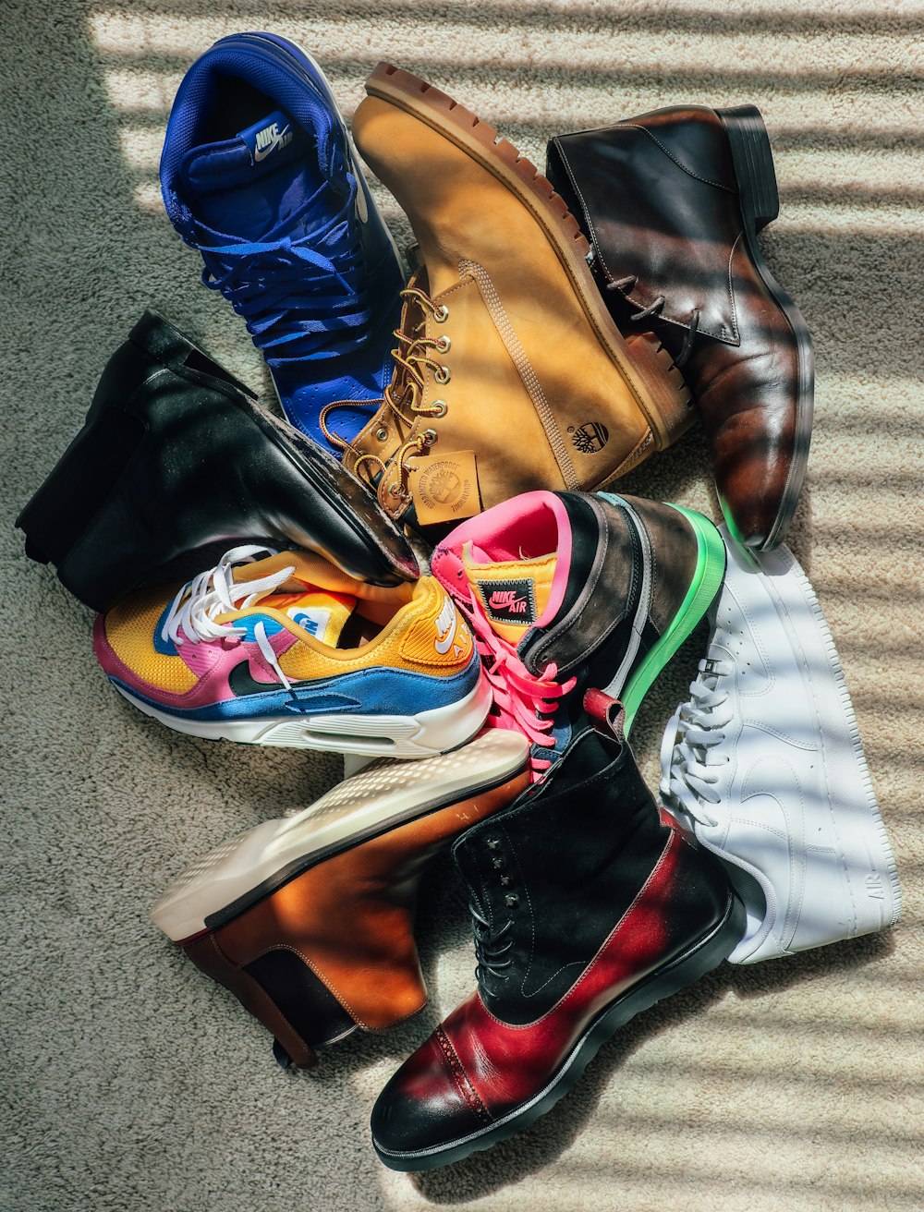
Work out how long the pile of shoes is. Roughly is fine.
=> approx. 67 centimetres
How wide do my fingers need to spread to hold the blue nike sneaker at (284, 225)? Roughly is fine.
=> approx. 11 centimetres
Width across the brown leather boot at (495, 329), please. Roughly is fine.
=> approx. 14 centimetres
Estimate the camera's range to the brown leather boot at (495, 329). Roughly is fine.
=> approx. 69 centimetres
